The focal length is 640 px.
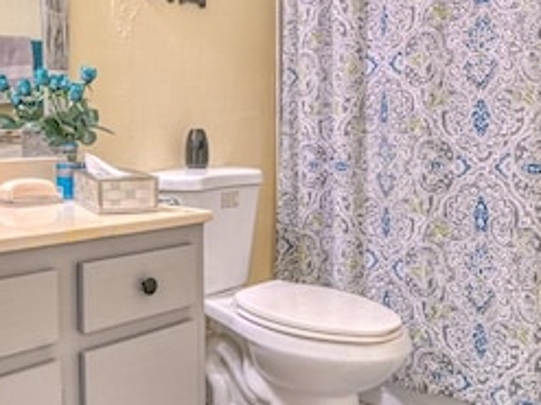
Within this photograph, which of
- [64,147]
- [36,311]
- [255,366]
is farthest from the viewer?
[255,366]

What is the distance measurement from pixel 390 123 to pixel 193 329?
1.01 metres

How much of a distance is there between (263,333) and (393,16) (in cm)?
106

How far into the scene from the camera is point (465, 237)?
76.5 inches

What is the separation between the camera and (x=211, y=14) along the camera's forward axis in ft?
6.97

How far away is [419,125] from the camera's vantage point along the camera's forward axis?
6.53 feet

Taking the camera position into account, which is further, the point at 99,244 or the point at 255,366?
the point at 255,366

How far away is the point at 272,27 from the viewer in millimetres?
2381

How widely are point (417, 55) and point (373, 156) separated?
13.5 inches

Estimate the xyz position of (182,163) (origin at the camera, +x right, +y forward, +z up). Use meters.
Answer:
(-0.29, 2.05, 0.13)

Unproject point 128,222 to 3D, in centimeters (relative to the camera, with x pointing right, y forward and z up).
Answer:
(-28, 119, -4)

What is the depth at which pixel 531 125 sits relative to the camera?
1.79m

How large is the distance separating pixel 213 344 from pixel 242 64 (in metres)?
0.98

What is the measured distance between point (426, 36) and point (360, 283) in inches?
32.5

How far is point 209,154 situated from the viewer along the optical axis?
213cm

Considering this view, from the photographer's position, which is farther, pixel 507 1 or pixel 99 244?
pixel 507 1

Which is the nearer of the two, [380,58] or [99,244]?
[99,244]

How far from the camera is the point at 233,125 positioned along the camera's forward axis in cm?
225

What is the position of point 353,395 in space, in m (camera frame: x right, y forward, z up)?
(0.21, 1.69, -0.50)

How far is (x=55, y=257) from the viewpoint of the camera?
1106 mm

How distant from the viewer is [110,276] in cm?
119

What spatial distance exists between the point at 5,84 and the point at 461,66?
1271 millimetres

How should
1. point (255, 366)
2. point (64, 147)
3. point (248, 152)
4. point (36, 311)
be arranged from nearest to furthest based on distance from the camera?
point (36, 311) < point (64, 147) < point (255, 366) < point (248, 152)
